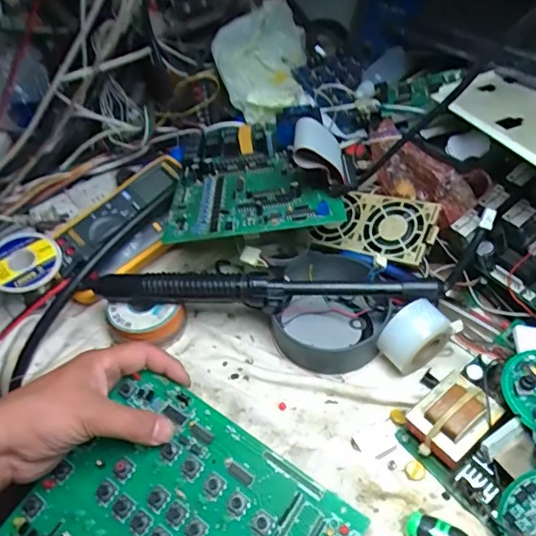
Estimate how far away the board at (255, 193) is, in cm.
47.5
